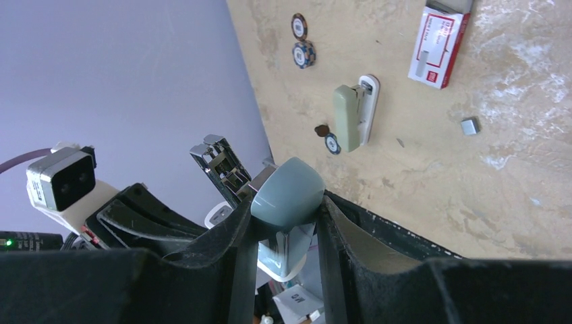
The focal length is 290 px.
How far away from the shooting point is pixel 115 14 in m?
0.593

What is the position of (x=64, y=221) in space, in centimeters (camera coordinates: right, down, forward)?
(-19.6, 4.7, 25.0)

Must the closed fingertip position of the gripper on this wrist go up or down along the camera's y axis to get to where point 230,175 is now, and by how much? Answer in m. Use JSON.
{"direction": "up", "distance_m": 0.021}

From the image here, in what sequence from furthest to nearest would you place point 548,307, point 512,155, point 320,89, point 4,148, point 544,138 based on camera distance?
point 4,148
point 320,89
point 512,155
point 544,138
point 548,307

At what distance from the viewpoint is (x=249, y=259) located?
0.112 meters

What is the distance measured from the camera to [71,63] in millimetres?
575

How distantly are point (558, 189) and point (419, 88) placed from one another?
153 millimetres

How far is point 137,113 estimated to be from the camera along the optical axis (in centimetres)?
65.5

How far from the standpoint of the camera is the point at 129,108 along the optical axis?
644 millimetres

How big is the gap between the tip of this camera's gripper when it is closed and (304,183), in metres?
0.036

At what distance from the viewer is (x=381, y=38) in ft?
1.082

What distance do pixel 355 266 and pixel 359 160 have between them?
0.407 meters

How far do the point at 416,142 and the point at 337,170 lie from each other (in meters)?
0.197

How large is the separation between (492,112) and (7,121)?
776 mm

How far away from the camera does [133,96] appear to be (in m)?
0.643

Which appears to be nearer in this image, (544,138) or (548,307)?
(548,307)

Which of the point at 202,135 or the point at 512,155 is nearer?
the point at 512,155

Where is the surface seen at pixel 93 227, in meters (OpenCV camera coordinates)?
(-0.171, 0.053, 0.250)

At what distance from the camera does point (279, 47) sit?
0.527 meters

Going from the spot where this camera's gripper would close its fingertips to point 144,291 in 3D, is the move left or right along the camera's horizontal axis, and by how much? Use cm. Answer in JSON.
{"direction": "left", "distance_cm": 1.8}

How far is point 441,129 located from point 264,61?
39.7 centimetres

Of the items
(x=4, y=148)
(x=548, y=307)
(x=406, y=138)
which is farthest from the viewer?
(x=4, y=148)

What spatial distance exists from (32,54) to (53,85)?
0.060m

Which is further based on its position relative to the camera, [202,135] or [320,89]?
[202,135]

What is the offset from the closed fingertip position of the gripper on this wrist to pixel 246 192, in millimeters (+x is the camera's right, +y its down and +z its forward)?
(-22, -12, 7)

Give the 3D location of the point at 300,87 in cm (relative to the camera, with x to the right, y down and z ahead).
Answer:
(1.6, -14.0, 52.2)

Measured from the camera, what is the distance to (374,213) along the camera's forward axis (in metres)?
0.487
